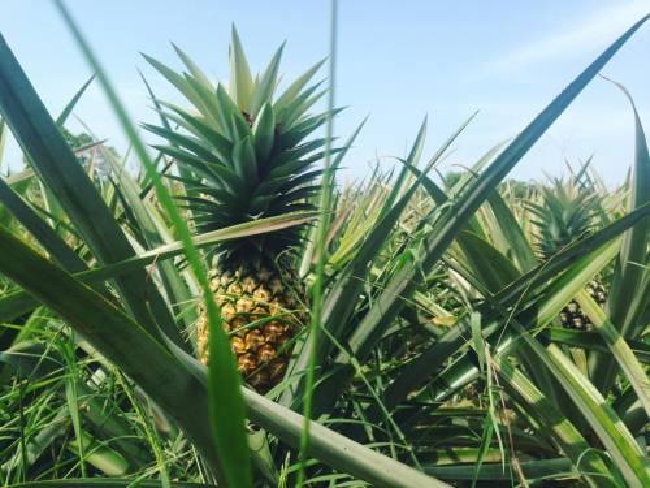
[request] Check whether the width of the pineapple located at (x=247, y=186) is under 99 mm. Write 1 for yes and 0 for no.
[reply] 0
[request] What's the camera's distance to the pineapple located at (x=247, y=186)?
[reply] Judging by eye, the pineapple located at (x=247, y=186) is 881 mm from the camera.
[request] What size is the pineapple located at (x=247, y=186) along its longest edge?
[reply] Tip to tip, the pineapple located at (x=247, y=186) measures about 355 mm.
